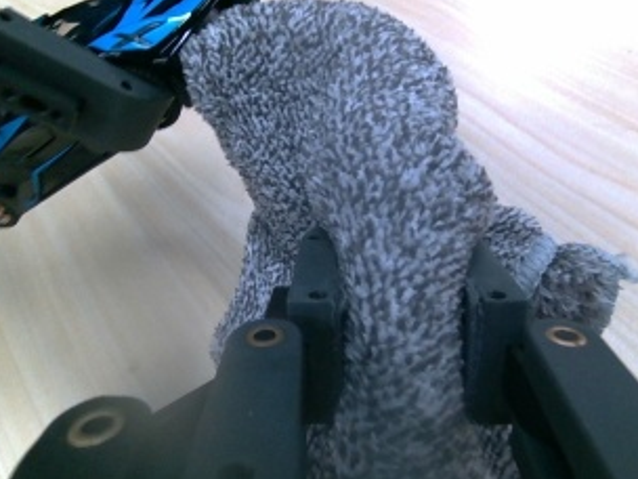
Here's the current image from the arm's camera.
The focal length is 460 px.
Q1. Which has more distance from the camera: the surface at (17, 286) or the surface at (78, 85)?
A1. the surface at (17, 286)

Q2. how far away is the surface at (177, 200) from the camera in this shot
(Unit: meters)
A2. 0.252 metres

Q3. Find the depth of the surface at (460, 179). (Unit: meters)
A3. 0.079 metres

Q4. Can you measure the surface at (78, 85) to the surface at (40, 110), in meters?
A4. 0.012 metres

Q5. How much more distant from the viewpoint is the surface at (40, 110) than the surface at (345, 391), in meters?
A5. 0.032 metres

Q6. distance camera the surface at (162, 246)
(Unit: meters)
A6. 0.239 metres

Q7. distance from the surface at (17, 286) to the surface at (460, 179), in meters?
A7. 0.248 metres

